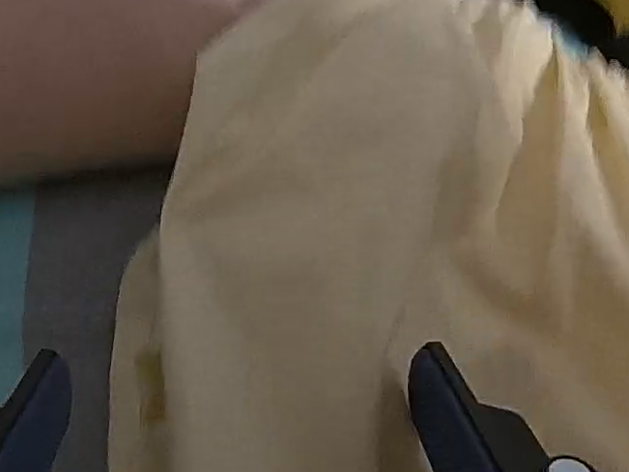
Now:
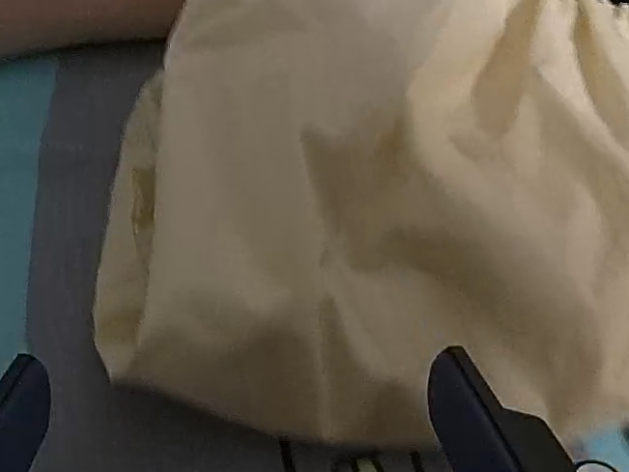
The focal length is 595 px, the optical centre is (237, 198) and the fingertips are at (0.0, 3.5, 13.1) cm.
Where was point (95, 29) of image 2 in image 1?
[74, 155]
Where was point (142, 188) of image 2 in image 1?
[148, 379]
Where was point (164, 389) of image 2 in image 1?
out of view
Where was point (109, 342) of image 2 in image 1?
out of view
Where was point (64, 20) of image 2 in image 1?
[39, 144]
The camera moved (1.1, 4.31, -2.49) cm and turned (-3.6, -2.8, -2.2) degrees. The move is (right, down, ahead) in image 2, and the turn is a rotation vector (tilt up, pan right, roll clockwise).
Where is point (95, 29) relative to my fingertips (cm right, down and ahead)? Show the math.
In image 1: (74, 155)
Lens distortion: too large to triangulate
Estimated depth ≈ 23.8 cm
Right of the camera ≈ -6.0 cm
Down from the camera ≈ -7.1 cm
Offset = (right, down, depth) - fingertips = (-6.0, -7.1, 23.8) - (0.0, 3.5, 13.1) = (-6.0, -10.6, 10.7) cm
Is that point where the fingertips would close? no
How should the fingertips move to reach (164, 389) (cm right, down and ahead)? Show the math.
In image 1: out of view, so can't triangulate
Estimated depth ≈ 14.0 cm
Right of the camera ≈ -1.8 cm
Down from the camera ≈ 4.7 cm
Offset = (right, down, depth) - fingertips = (-1.8, 4.7, 14.0) - (0.0, 3.5, 13.1) = (-1.8, 1.2, 0.9) cm
Is that point where the fingertips would close? maybe
